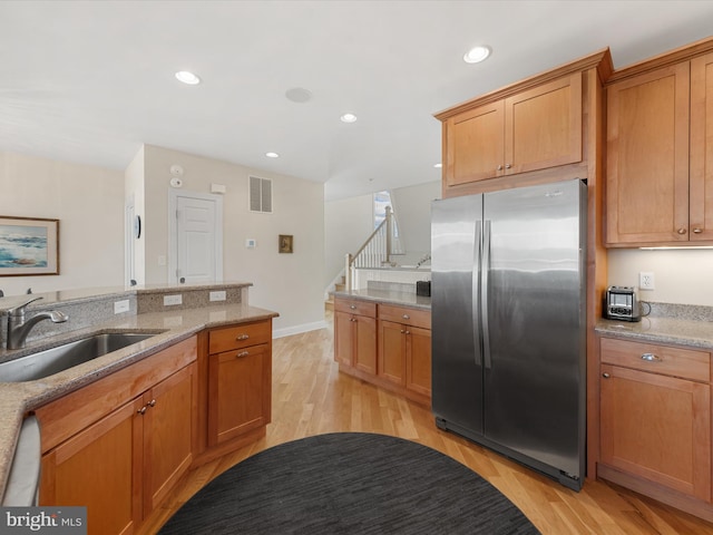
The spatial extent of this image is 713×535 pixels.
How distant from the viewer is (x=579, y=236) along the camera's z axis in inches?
72.4

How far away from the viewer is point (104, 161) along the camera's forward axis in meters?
4.57

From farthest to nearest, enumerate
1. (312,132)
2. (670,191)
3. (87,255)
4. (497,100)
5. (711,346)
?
(87,255)
(312,132)
(497,100)
(670,191)
(711,346)

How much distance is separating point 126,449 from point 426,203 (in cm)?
607

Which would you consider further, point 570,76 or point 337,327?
point 337,327

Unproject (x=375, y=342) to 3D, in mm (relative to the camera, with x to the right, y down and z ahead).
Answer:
(191, 738, 3217)

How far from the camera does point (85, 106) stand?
2.93 metres

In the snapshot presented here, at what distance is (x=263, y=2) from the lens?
5.74 ft

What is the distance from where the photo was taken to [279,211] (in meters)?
5.36

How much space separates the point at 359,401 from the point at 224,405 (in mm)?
1300

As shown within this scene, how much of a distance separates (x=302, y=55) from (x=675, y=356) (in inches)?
109

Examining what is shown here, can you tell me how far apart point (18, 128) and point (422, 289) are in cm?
457

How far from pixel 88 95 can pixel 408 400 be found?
150 inches

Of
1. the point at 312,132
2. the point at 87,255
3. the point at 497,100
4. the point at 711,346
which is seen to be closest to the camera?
the point at 711,346

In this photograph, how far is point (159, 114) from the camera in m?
3.10

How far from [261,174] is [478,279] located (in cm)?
400

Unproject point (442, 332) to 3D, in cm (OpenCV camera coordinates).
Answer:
(64, 48, 243)

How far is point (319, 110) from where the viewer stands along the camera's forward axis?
3021mm

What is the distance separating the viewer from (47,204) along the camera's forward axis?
14.7 ft

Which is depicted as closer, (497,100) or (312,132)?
(497,100)

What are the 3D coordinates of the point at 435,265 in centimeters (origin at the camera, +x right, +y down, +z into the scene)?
(59, -1, 245)

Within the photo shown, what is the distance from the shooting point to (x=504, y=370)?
2107 mm

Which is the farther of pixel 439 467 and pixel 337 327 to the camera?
pixel 337 327
